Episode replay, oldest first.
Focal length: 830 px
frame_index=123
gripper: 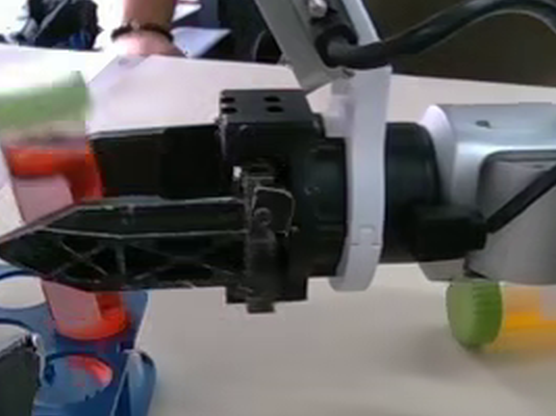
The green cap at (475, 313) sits 36.2 centimeters from the camera.
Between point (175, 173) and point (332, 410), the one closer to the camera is point (175, 173).
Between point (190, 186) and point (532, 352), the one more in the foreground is point (190, 186).
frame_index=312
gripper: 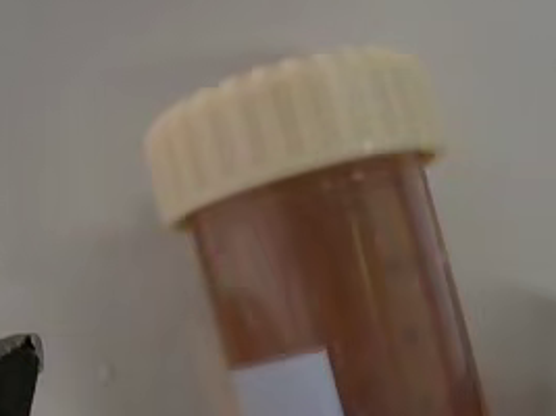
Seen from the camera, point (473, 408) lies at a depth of 9.0 centimeters.
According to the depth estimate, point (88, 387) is 10.8 centimeters from the camera.
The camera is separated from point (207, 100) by 9.7 centimeters.
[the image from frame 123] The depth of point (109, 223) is 24.9 centimeters.
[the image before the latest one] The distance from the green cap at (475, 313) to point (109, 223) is 18.2 centimeters.
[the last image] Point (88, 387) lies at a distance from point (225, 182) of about 3.6 centimeters.
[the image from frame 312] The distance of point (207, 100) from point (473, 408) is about 4.6 centimeters.
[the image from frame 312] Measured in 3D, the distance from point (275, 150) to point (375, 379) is 2.8 centimeters.
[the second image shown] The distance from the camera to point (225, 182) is 9.5 centimeters.
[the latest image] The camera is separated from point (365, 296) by 9.2 centimeters.
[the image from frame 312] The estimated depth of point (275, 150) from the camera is 9.3 centimeters.
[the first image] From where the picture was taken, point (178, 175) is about 29.2 centimeters away.
